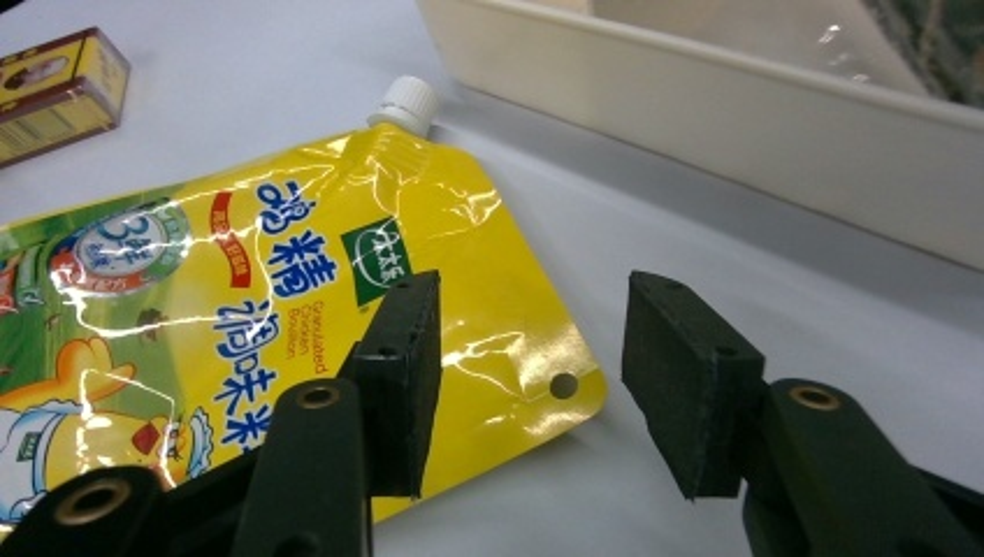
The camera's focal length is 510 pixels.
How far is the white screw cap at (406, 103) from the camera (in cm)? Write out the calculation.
Physical span ≈ 1.8 cm
Endpoints: (384, 98), (434, 111)
Span in the image = √((434 - 384)² + (111 - 98)²) = 52 px
Depth = focal length × physical span / span in the image = 510 × 1.8 / 52 = 17.7 cm
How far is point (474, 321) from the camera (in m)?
0.137
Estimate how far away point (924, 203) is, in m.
0.119
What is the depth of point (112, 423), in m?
0.137
